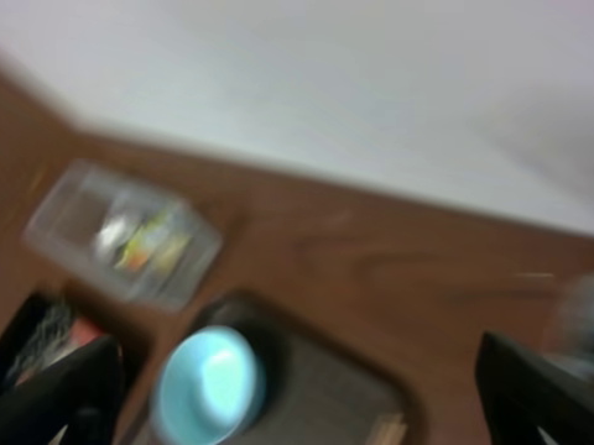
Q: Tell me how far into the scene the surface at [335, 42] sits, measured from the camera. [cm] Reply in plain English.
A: Depth: 31.8 cm.
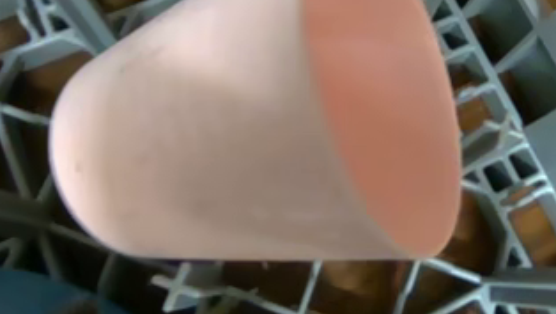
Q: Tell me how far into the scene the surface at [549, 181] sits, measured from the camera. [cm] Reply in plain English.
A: Depth: 24.2 cm.
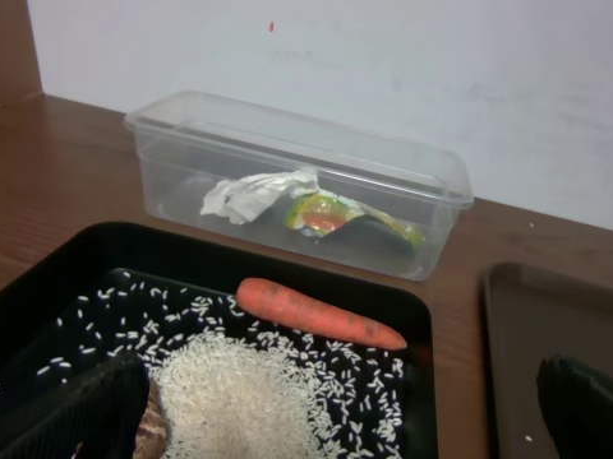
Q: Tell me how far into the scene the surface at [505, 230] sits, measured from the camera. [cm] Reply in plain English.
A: Depth: 52.0 cm.
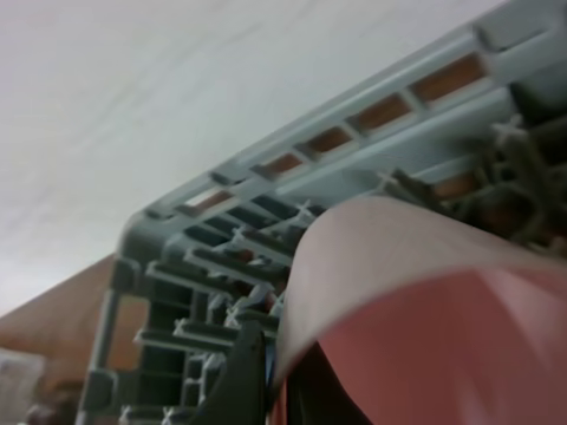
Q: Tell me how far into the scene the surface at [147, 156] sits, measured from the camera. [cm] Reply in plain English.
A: Depth: 39.7 cm.
